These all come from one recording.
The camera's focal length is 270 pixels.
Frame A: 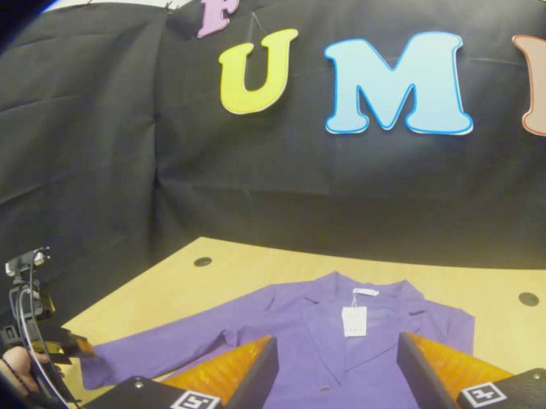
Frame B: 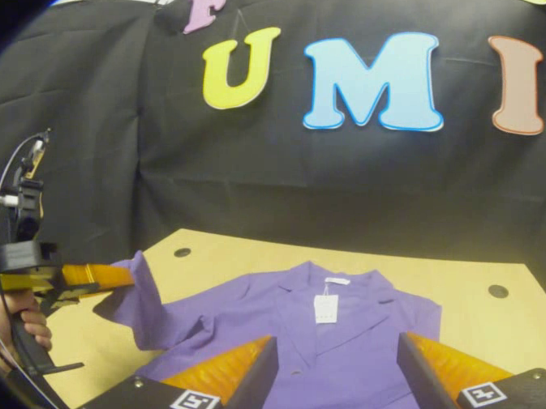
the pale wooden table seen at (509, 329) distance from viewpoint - 0.27 m
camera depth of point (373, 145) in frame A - 0.56 m
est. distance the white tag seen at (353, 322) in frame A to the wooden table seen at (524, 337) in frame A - 0.33 m
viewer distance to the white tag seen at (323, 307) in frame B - 0.44 m
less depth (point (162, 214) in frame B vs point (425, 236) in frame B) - point (425, 236) in frame B
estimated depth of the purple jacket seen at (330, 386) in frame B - 0.25 m
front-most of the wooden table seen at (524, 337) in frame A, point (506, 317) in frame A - the wooden table seen at (524, 337) in frame A
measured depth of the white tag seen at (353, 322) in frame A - 0.39 m
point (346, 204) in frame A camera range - 0.63 m
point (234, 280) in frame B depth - 0.54 m
